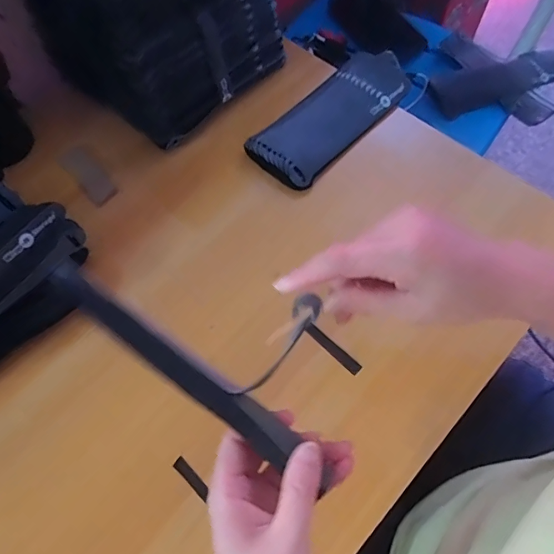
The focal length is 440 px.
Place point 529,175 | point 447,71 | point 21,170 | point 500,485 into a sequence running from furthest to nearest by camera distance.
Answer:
point 529,175 → point 447,71 → point 21,170 → point 500,485

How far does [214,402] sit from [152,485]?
0.224 m

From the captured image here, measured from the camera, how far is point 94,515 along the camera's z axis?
395mm

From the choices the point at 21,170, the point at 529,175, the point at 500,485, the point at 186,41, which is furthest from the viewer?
the point at 529,175

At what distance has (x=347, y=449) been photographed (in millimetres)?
279

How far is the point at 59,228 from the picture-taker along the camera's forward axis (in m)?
0.413

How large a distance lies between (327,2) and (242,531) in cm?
84.6

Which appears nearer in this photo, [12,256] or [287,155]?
[12,256]

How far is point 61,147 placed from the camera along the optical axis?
0.548 metres

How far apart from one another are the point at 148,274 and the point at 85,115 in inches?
9.86

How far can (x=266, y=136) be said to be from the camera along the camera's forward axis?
500mm

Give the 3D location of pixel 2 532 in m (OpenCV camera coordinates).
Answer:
(-0.225, 0.210, 0.364)

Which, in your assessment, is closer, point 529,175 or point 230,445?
point 230,445

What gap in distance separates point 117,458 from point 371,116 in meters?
0.462

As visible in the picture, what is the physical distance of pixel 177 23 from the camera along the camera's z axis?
1.506 ft

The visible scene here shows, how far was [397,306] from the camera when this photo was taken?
262 mm

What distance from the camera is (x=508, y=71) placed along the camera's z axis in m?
0.699

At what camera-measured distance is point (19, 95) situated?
1.957 ft

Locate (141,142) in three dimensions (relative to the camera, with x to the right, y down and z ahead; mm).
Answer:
(-160, -160, 526)

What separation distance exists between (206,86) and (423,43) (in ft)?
1.417

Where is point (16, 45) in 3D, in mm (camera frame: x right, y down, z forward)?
(-333, -296, 566)

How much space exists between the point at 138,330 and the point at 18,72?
0.523 m

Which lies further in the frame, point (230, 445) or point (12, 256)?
point (12, 256)
